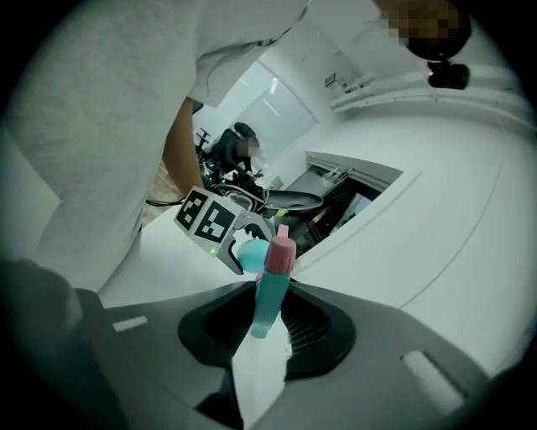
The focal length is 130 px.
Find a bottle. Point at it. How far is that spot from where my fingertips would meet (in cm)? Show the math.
Where the fingertips would meet: pixel (261, 275), depth ≈ 10.7 cm
Bottle: pixel (273, 284), depth ≈ 8.6 cm
Forward = object depth - fingertip depth = 8.6 - 10.7 = -2.1 cm
Right of the fingertips ≈ 1.0 cm
Down from the fingertips ≈ -0.4 cm
Total distance = √(forward² + right² + down²) = √((-2.1)² + 1.0² + (-0.4)²) = 2.4 cm
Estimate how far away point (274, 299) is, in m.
0.087
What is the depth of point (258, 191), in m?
0.772
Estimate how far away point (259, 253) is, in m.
0.244
